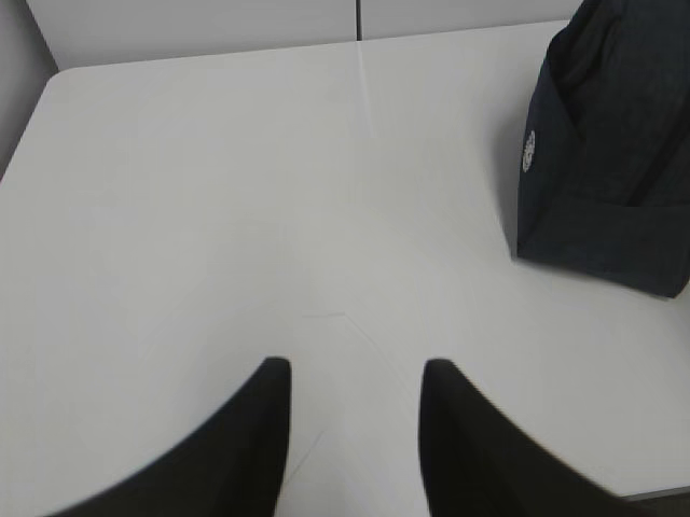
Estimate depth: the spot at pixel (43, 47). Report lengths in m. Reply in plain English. Roughly 0.706m from the viewpoint.
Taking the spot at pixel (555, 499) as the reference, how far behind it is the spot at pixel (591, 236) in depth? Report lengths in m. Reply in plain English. By about 0.343m.
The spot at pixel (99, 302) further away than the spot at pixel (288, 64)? No
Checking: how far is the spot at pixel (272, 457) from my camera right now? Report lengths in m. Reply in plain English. Close to 0.097m.
